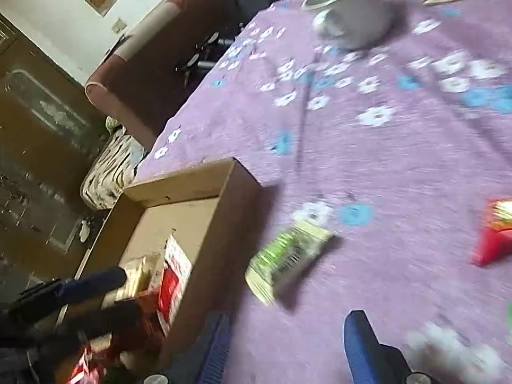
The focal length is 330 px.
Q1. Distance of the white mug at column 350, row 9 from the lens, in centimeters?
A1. ~25.1 cm

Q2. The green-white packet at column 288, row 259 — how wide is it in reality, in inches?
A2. ~1.0 in

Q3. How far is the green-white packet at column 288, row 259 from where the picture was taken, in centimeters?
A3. ~18.8 cm

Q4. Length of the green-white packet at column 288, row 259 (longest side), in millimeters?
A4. ~56 mm

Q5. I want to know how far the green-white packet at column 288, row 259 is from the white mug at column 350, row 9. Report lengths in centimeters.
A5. ~24.2 cm

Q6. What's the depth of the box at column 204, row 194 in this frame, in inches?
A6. ~11.6 in

